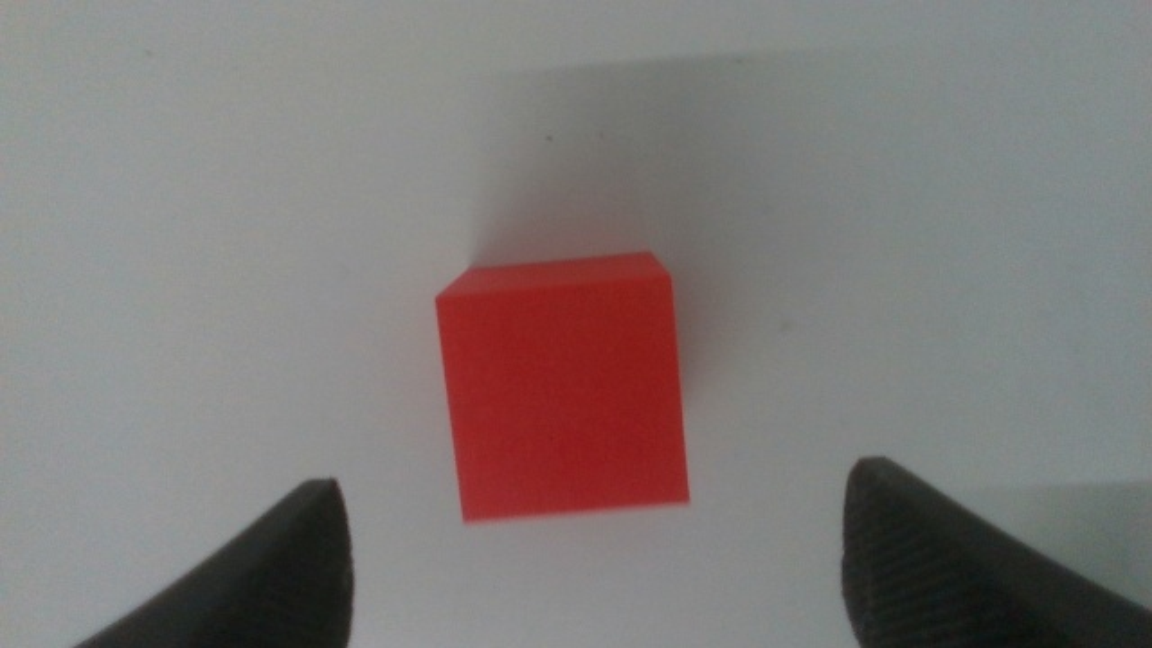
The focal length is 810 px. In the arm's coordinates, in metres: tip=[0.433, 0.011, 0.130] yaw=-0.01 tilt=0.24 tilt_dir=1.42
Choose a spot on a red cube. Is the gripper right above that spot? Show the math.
Red cube: pixel (558, 330)
Going straight down, the gripper lands at: (589, 446)
Gap right in the picture ≈ -0.005 m
Gap up in the picture ≈ 0.024 m
Picture right, in the arm's axes = (cos(yaw), sin(yaw)) = (cos(-0.01), sin(-0.01)) = (1.000, -0.010)
Picture up, in the arm's axes = (-sin(yaw), cos(yaw)) = (0.010, 1.000)
Move = gap right · picture right + gap up · picture up = -0.005 · (1.000, -0.010) + 0.024 · (0.010, 1.000) = (-0.005, 0.024) m
New position = tip + move = (0.433, 0.011) + (-0.005, 0.024) = (0.428, 0.035) m
Distance to move = √((-0.005)² + 0.024²) = 0.025 m
Lined up (within 0.02 m)? 0.025 ≥ 0.02, so no
